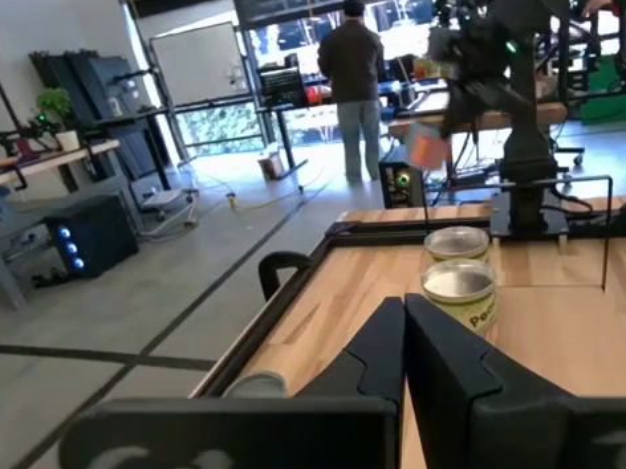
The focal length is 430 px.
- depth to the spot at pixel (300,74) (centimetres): 399
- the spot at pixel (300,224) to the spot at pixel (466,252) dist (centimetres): 283
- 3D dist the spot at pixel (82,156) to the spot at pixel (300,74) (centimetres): 192
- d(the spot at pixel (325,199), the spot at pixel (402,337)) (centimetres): 357
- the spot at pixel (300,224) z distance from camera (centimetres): 324
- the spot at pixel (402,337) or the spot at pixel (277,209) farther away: spot at pixel (277,209)
